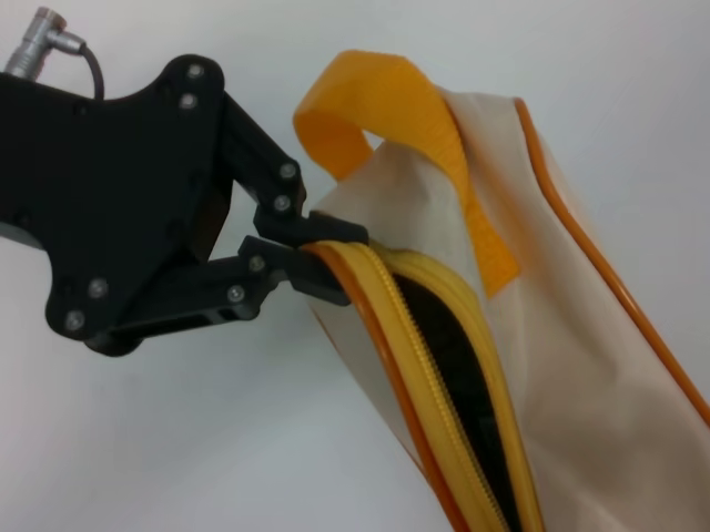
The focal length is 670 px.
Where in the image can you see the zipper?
(444,399)

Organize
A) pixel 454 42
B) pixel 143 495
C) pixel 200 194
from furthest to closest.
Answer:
pixel 454 42, pixel 143 495, pixel 200 194

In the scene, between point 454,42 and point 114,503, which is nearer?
point 114,503

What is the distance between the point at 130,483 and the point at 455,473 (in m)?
0.22

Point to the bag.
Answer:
(576, 366)

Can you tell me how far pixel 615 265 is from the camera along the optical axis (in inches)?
13.03

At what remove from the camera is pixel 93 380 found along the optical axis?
35.0cm

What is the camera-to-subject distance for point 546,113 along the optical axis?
1.167ft

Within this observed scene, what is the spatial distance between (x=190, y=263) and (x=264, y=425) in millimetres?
164

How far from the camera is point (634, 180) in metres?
0.34

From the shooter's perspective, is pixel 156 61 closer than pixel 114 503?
No

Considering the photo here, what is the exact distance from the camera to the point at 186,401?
34.0 centimetres

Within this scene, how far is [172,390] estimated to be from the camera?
1.124 ft

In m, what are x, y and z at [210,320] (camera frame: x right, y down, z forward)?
(-0.043, 0.015, 0.188)

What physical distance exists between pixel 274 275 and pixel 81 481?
0.21 meters

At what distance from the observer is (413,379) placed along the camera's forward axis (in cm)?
16.7

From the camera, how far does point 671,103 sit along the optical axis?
0.35 m

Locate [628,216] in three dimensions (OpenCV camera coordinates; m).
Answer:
(0.132, -0.025, 0.336)

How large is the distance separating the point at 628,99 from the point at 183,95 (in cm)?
25.1
